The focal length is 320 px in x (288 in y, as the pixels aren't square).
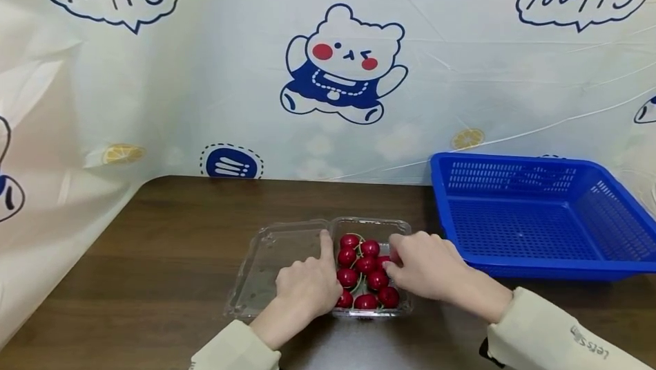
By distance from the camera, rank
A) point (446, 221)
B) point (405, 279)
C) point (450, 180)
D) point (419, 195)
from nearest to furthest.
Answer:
point (405, 279) → point (446, 221) → point (450, 180) → point (419, 195)

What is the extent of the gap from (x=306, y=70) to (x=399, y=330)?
0.44 meters

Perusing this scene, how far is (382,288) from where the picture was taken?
48.4 cm

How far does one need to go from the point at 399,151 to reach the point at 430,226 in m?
0.17

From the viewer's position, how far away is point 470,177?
0.62 meters

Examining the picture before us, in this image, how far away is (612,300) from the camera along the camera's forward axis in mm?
470

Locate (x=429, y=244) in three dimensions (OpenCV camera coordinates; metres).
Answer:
(0.117, 0.076, 0.368)

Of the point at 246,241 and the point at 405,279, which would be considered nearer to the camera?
the point at 405,279

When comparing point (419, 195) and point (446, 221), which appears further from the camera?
point (419, 195)

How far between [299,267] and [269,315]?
0.08 meters

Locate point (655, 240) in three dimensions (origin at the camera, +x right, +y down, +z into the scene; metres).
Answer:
(0.503, 0.098, 0.438)

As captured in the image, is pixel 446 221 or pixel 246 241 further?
pixel 246 241

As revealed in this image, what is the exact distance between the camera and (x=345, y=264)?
53.0 centimetres

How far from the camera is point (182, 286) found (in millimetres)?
527

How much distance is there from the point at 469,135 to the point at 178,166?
0.59m

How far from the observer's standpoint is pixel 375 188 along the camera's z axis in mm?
719

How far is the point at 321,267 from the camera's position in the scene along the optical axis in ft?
1.44

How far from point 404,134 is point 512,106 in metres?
0.20

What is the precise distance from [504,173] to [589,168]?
0.16 meters

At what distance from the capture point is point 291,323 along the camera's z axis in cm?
36.7

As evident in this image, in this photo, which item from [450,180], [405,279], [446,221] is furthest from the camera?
[450,180]

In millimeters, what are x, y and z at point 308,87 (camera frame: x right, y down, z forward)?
(-31, -175, 523)

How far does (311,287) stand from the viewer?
1.324 ft
